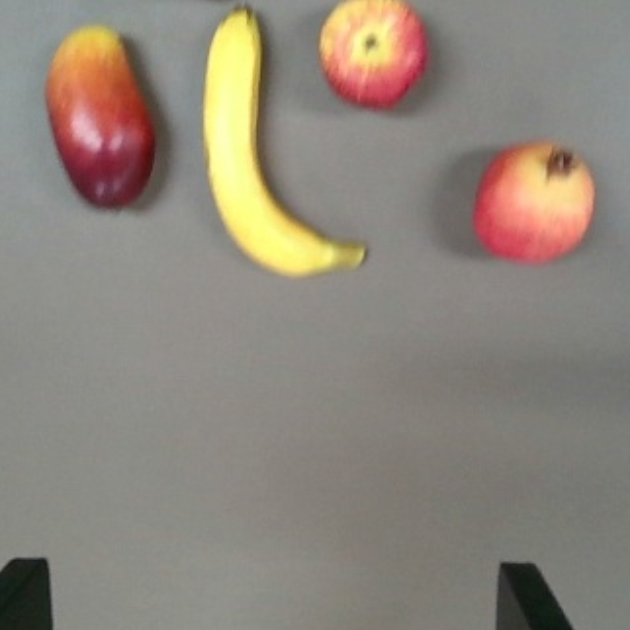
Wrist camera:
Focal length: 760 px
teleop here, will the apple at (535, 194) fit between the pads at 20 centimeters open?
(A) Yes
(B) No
A
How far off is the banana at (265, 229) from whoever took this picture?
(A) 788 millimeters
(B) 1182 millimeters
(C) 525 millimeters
C
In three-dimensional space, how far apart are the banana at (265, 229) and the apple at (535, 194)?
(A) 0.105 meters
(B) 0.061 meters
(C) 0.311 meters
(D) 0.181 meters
D
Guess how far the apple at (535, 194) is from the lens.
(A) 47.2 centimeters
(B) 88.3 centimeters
A
